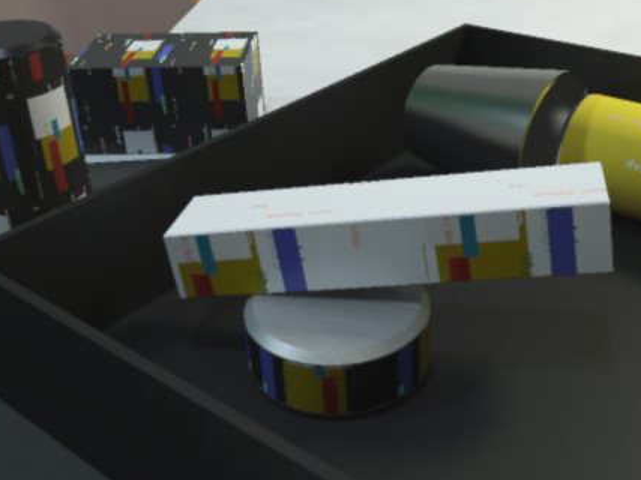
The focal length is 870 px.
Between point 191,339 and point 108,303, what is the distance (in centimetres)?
4.7

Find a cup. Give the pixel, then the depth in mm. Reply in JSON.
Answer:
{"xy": [488, 116], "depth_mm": 488}

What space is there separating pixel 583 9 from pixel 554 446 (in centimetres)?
66.4

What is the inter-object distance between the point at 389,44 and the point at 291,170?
356mm

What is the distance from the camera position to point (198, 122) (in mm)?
621

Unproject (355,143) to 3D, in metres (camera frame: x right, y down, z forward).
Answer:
(0.022, -0.063, 0.560)

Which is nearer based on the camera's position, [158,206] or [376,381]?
[376,381]

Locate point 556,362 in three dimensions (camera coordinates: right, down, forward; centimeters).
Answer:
(11.0, 5.7, 40.2)

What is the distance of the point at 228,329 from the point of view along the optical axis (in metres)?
0.440

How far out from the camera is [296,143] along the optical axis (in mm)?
515

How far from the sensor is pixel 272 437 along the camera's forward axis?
269mm

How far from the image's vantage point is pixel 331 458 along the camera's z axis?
0.360 meters

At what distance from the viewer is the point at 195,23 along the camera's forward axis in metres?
0.924

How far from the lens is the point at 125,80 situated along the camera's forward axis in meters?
0.609

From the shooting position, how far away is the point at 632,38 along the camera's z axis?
32.01 inches

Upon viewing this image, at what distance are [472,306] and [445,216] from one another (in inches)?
3.74

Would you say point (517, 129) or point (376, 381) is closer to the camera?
point (376, 381)
